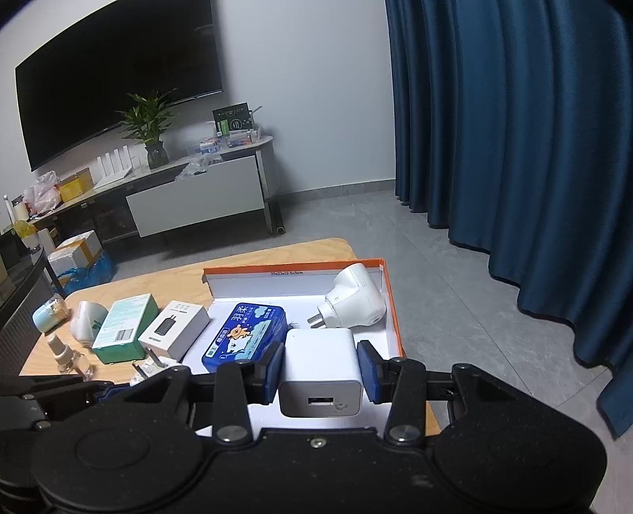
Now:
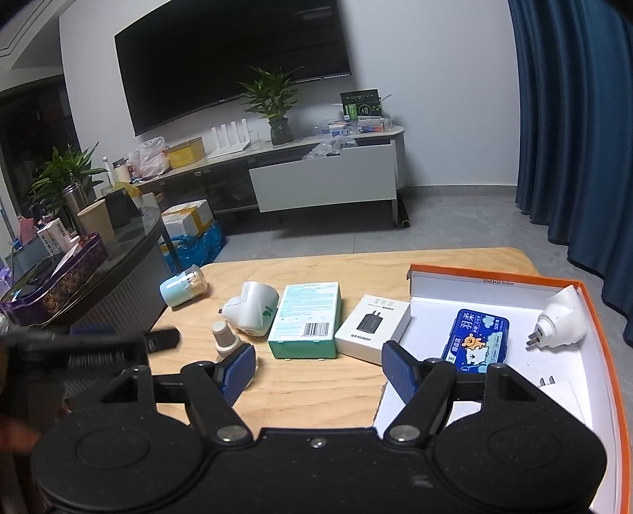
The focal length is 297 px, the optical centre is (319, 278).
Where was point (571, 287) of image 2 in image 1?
[356, 266]
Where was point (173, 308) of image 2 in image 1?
[45, 334]
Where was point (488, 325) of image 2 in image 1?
[258, 315]
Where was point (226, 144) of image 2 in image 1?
[111, 172]
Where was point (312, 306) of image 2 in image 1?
[126, 316]
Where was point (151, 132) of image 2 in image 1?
[45, 166]
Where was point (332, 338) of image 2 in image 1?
[134, 341]
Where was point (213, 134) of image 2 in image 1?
[98, 163]
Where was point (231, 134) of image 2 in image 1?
[114, 162]
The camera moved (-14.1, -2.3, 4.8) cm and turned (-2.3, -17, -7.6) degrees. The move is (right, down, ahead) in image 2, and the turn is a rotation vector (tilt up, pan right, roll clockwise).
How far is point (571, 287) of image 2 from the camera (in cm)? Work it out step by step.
In image 1: (356, 266)
Lens distortion: too large to triangulate
Depth by eye ≈ 22.9 cm
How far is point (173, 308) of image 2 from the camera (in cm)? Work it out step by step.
In image 1: (45, 334)
Lens distortion: too large to triangulate
Depth by eye ≈ 43.9 cm
